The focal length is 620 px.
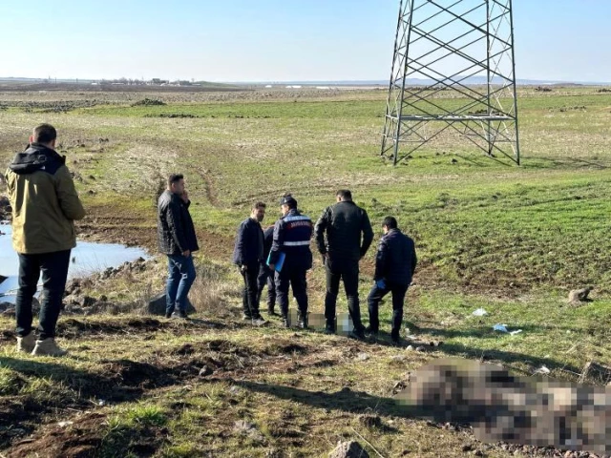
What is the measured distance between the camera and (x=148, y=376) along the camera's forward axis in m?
6.09

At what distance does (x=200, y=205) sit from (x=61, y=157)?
15.2m

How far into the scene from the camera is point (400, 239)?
9.17m

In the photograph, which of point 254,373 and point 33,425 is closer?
point 33,425

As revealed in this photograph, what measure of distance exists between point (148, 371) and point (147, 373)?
0.04 m

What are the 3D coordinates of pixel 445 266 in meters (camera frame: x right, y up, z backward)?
(3.23, -0.87, -14.29)

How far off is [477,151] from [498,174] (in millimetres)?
8076

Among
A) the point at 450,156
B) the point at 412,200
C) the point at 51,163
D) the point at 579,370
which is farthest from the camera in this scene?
the point at 450,156

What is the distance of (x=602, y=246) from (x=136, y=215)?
13927 mm

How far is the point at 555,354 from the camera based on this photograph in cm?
869

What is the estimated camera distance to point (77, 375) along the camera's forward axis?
575 centimetres

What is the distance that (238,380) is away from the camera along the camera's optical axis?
6.40m

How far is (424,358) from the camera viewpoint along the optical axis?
26.3ft

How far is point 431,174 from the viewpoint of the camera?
88.0ft

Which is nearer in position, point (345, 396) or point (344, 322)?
point (345, 396)

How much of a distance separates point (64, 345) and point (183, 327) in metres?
1.99

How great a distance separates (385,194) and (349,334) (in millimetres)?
13224

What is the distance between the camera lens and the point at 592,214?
16969 mm

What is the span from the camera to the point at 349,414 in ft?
19.2

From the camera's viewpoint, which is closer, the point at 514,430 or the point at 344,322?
the point at 514,430

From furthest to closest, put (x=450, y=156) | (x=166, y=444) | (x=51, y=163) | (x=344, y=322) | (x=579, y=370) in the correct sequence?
(x=450, y=156), (x=344, y=322), (x=579, y=370), (x=51, y=163), (x=166, y=444)

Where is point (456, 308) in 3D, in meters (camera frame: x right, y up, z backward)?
(2.82, -1.48, -11.52)

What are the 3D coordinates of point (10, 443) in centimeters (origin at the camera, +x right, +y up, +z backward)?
(-222, -162, -467)
